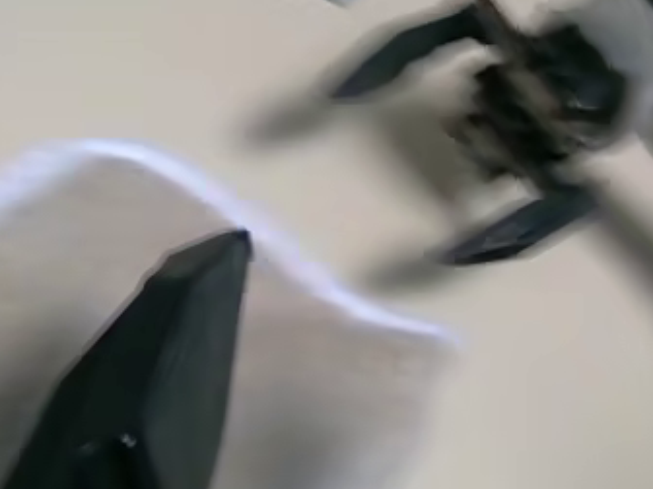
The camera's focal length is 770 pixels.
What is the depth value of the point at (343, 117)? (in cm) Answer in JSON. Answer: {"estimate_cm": 36.2}
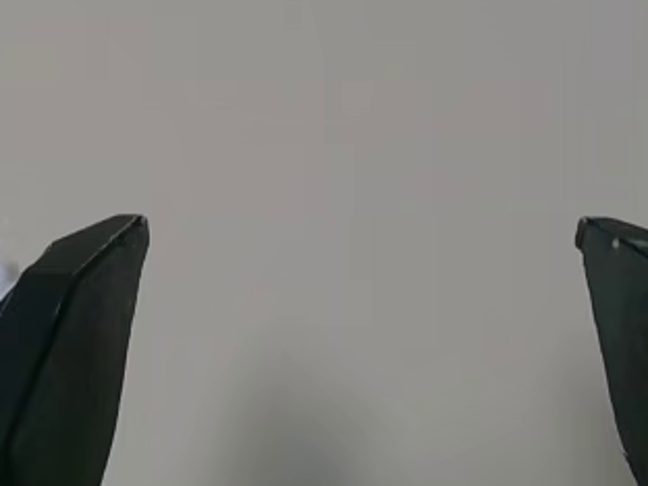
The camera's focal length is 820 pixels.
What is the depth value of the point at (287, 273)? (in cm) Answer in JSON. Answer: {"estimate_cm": 21.3}
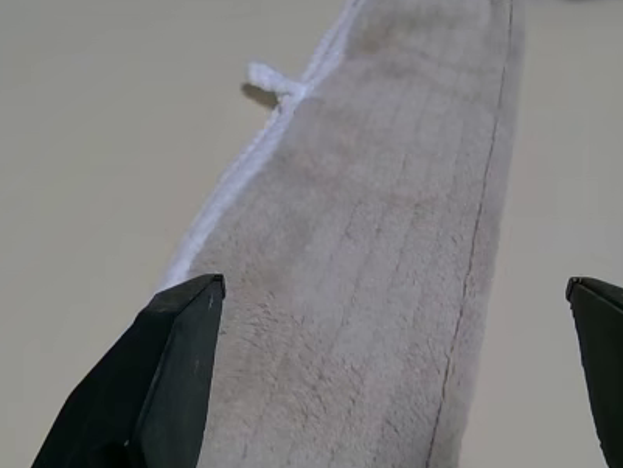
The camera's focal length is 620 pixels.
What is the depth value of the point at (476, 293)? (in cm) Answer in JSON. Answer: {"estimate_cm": 24.5}
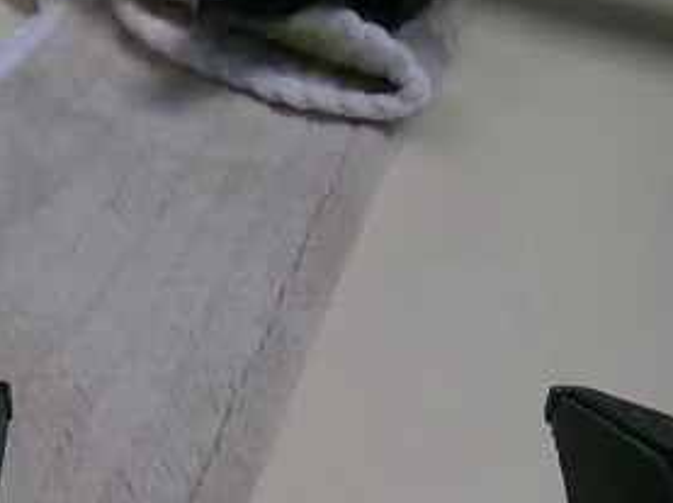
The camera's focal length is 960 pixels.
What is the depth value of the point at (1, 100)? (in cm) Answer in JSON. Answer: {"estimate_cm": 26.6}
